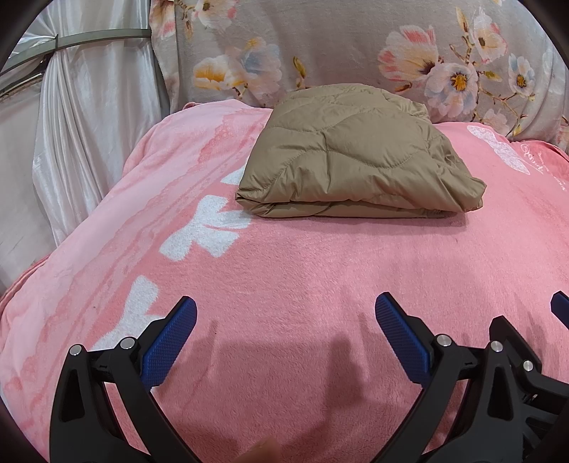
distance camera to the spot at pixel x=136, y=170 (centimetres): 42.0
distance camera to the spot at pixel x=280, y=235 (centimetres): 21.8
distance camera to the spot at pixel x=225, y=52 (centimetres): 47.4
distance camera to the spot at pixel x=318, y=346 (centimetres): 12.7
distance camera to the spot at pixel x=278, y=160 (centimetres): 21.6
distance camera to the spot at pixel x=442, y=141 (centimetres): 19.5
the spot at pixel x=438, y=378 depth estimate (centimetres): 4.3
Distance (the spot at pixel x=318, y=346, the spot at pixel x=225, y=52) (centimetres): 72.7
